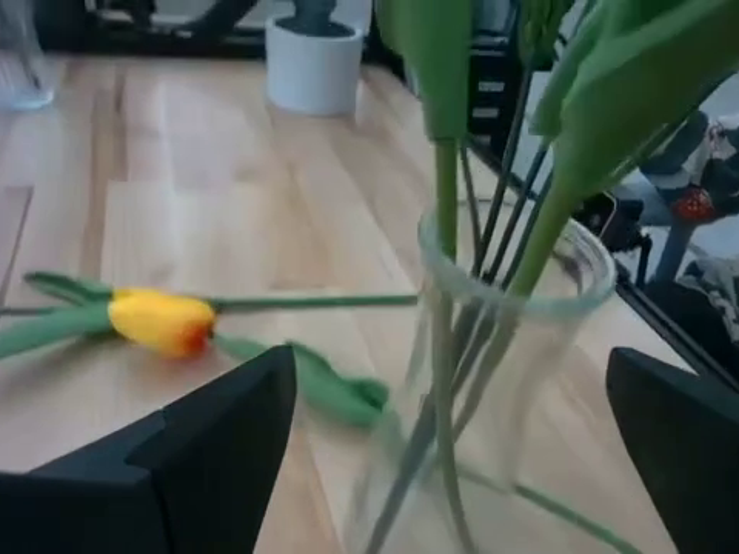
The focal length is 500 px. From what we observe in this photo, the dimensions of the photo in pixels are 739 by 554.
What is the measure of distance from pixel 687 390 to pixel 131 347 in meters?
0.26

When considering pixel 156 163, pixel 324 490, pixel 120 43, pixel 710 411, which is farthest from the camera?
pixel 120 43

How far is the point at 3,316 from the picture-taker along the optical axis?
0.28 metres

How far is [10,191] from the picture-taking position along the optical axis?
0.36m

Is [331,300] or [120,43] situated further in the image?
[120,43]

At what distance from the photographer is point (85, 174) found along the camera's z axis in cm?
38.6

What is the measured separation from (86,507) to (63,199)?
14.50 inches

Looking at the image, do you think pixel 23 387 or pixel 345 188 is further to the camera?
pixel 345 188

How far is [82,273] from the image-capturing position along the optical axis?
307 millimetres

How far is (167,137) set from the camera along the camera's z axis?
444 mm

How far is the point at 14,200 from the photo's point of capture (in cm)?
35.3

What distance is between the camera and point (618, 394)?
0.10 meters

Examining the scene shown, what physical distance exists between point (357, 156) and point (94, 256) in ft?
0.76

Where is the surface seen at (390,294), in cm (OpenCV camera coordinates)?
(1.4, 1.1, 32.1)

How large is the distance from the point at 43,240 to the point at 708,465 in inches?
14.27

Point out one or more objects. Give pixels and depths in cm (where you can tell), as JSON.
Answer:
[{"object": "glass vase", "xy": [490, 383]}, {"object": "yellow tulip", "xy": [163, 320], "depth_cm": 24.4}]

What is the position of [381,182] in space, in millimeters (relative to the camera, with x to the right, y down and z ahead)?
(11, -80, 426)

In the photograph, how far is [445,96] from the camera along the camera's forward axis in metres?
0.10
